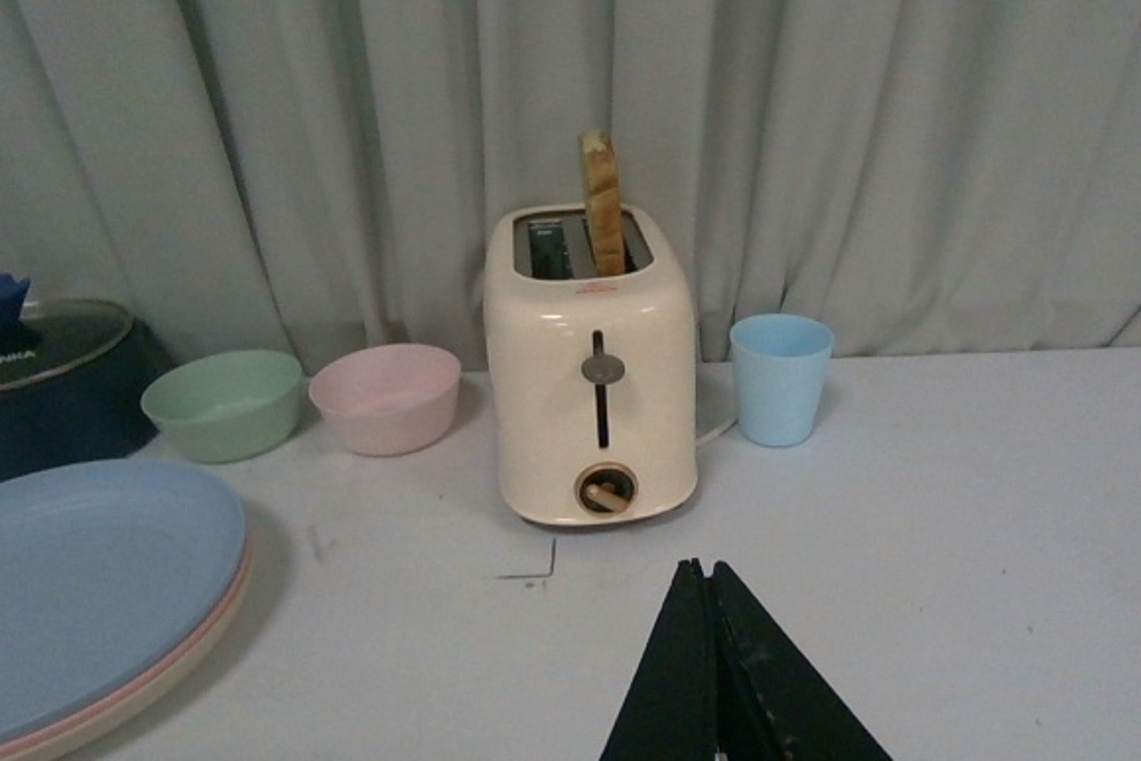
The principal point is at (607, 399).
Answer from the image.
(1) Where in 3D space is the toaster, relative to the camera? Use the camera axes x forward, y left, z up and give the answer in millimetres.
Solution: 450, 9, 27
